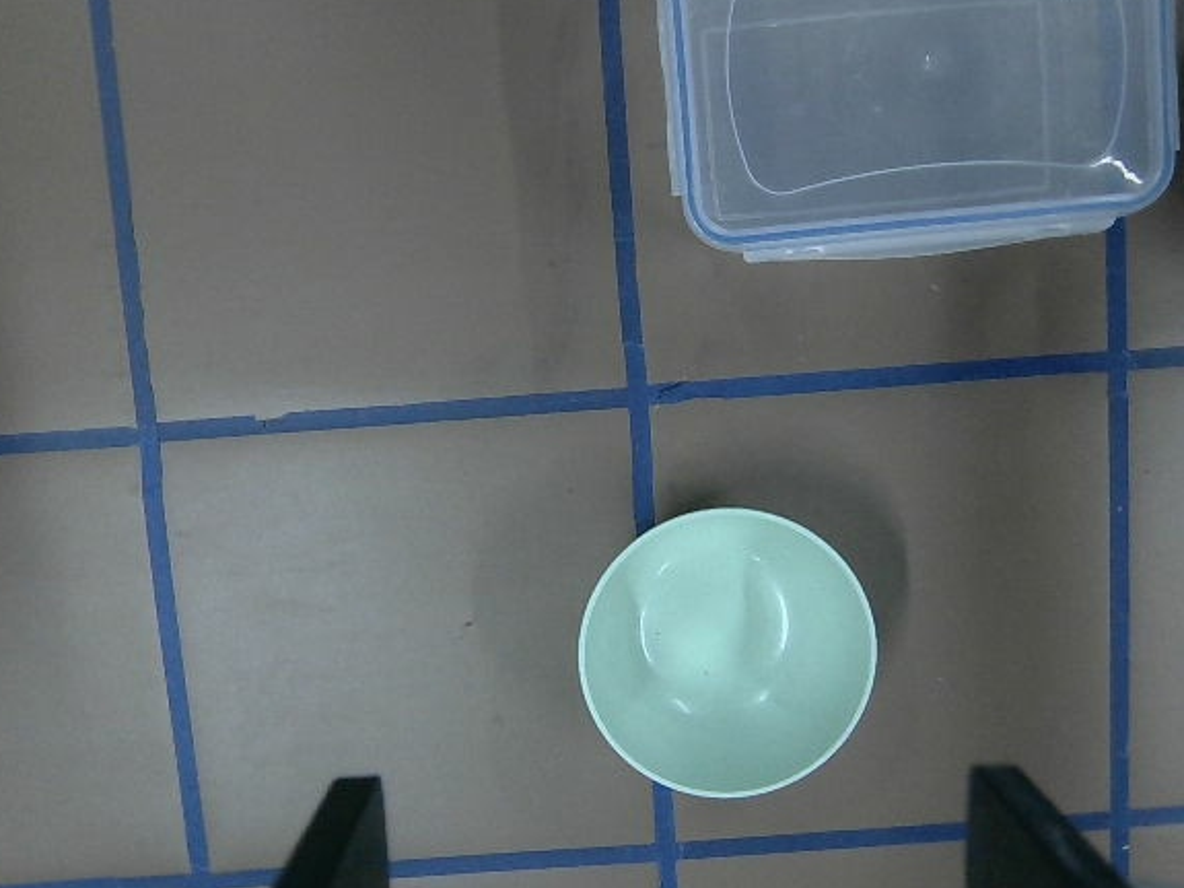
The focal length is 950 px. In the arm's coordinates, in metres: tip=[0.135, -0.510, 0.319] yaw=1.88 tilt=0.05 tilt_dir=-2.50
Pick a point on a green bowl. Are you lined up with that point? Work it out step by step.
Green bowl: pixel (725, 647)
Spot straight below the gripper: (637, 543)
Gap right in the image ≈ 0.045 m
Gap up in the image ≈ -0.060 m
Image right, in the arm's axes = (cos(yaw), sin(yaw)) = (cos(1.88), sin(1.88)) = (-0.304, 0.953)
Image up, in the arm's axes = (-sin(yaw), cos(yaw)) = (-0.953, -0.304)
Move = gap right × image right + gap up × image up = 0.045 × (-0.304, 0.953) + (-0.060) × (-0.953, -0.304) = (0.043, 0.061) m
New position = tip + move = (0.135, -0.510) + (0.043, 0.061) = (0.178, -0.449) m
Distance to move = √(0.043² + 0.061²) = 0.075 m
Lined up (within 0.02 m)? 0.075 ≥ 0.02, so no
